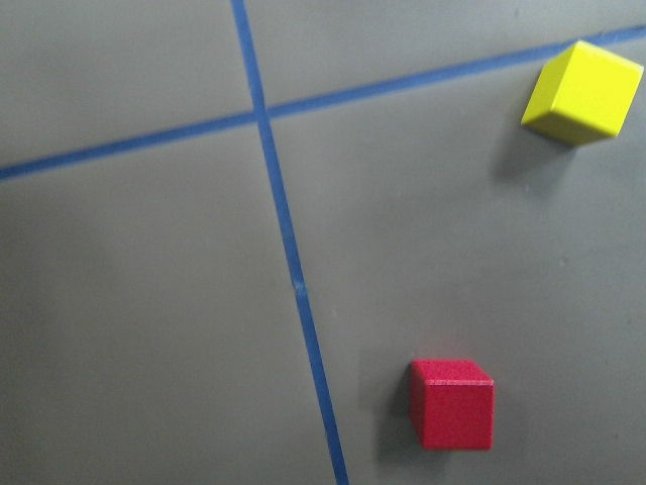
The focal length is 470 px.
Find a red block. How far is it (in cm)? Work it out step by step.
Location: (451, 391)
Endpoints: (452, 360), (452, 449)
Size in the image = 449 − 360 = 89 px
Real size ≈ 6.5 cm
Depth = focal length × real size / size in the image = 470 × 6.5 / 89 = 34.3 cm
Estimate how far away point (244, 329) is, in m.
0.365
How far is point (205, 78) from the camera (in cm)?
35.5
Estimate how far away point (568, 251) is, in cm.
36.5
